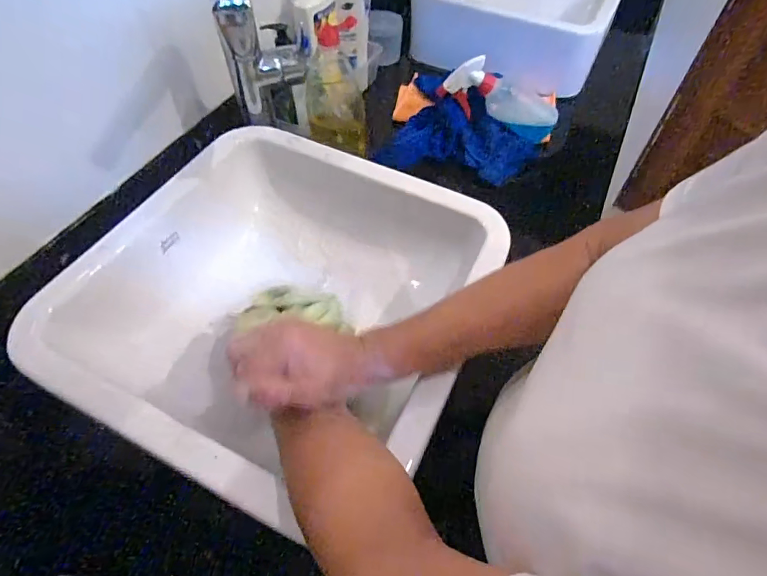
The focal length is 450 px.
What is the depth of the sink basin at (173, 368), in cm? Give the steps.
Edges: (72, 264), (416, 472)
Actual span ≈ 45.5 cm
Apparent span = √((416 - 72)² + (472 - 264)²) = 402 px
Distance = focal length × actual span / apparent span = 450 × 45.5 / 402 = 50.9 cm
